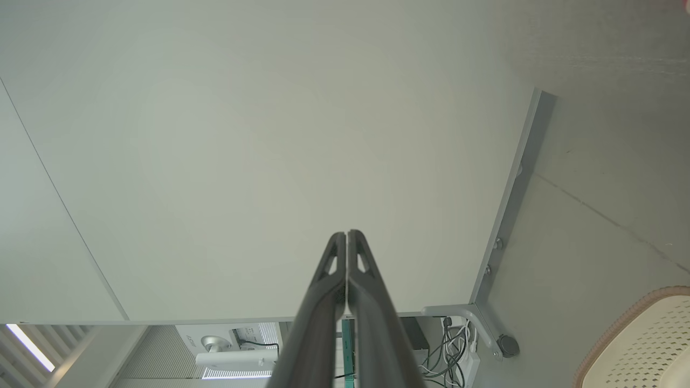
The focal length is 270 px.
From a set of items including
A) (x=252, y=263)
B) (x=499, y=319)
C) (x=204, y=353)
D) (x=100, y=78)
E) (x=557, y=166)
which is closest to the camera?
(x=100, y=78)

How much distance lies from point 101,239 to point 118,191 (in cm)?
17.0

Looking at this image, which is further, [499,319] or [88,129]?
[499,319]

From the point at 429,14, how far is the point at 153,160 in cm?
68.4

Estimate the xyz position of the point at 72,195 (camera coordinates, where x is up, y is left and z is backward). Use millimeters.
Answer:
(51, 676, -625)

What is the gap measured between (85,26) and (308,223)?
0.61 meters

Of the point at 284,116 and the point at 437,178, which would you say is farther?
the point at 437,178

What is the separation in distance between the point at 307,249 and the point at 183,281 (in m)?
0.39

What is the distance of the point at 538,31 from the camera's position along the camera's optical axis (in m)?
0.23

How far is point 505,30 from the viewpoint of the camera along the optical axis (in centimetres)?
27.8

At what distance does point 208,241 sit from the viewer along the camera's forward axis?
73.0 centimetres

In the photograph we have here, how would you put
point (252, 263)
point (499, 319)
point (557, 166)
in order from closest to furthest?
point (557, 166)
point (252, 263)
point (499, 319)

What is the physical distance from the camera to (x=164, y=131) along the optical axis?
0.58 meters

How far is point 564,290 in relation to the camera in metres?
0.61

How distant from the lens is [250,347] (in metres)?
1.32

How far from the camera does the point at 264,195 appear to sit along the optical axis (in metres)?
0.68

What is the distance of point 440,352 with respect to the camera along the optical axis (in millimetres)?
1362

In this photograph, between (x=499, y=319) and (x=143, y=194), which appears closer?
(x=143, y=194)

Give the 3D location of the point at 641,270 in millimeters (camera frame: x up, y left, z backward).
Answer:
(-97, -524, -442)

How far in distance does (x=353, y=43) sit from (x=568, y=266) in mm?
691

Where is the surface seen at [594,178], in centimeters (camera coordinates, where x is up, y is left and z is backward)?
(7.9, -51.8, -53.2)

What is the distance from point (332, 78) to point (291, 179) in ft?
0.83

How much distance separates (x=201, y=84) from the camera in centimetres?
54.7
